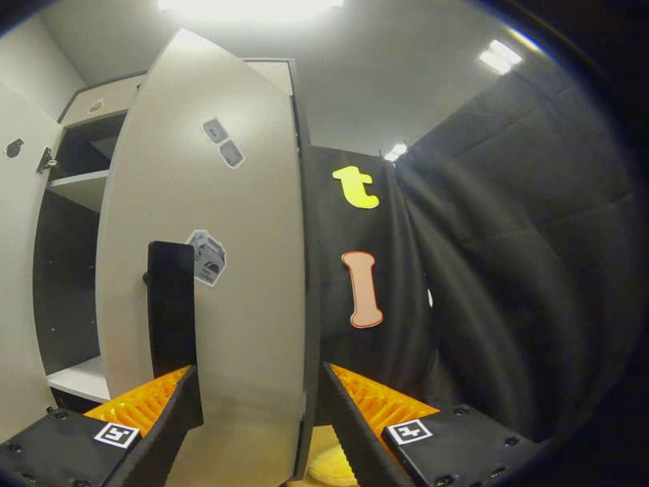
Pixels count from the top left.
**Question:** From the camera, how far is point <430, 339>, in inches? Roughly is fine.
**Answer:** Somewhere near 37 in.

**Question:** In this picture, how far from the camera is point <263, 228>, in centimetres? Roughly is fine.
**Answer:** Close to 29 cm.

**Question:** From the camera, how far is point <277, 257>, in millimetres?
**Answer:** Approximately 294 mm.

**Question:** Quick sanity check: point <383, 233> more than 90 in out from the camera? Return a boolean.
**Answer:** false

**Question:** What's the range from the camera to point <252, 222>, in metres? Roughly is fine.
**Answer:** Estimated at 0.28 m.

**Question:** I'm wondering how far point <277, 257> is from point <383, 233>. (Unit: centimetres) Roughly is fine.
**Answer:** Estimated: 84 cm.

